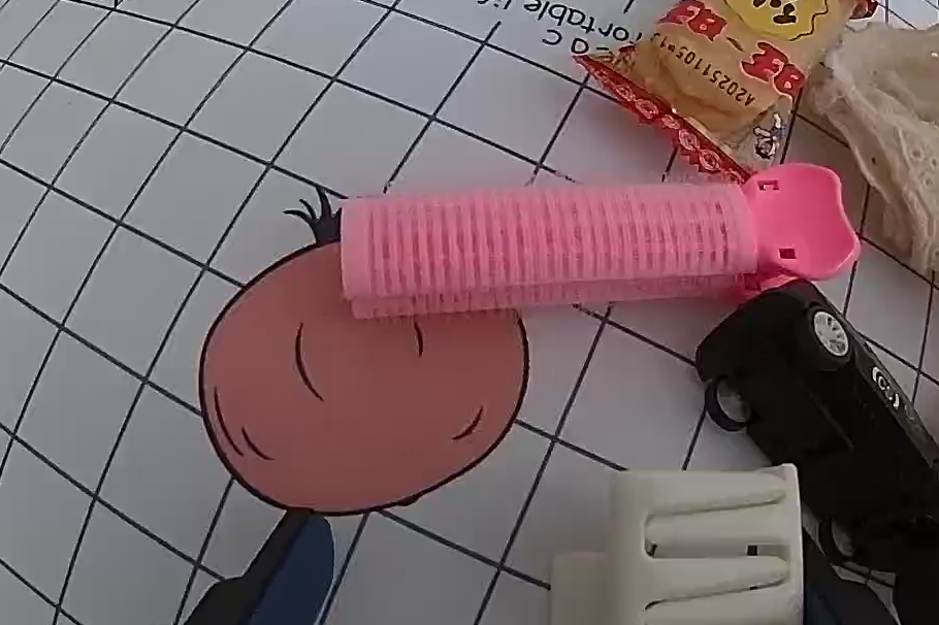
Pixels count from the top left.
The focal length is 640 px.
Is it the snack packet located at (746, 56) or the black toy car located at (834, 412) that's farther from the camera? The snack packet.
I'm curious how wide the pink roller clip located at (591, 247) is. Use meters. Roughly 0.025 meters.
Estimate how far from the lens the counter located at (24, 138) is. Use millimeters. Roughly 129 millimeters.
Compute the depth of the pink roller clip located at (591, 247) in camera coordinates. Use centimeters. Roughly 13.0 centimeters.
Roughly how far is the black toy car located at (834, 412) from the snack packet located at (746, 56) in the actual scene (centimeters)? Roughly 9.6 centimeters.
